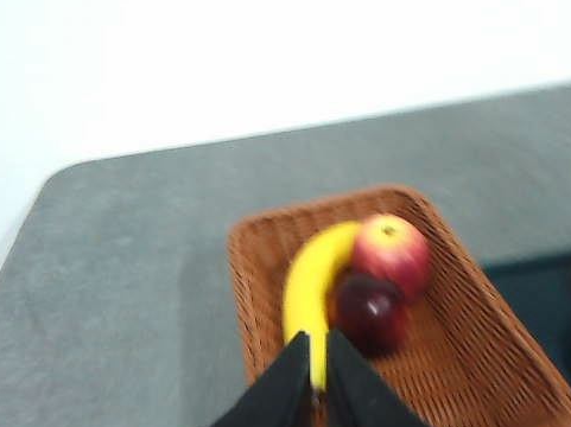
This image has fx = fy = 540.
does the camera sit more than 74 cm from the banana -> No
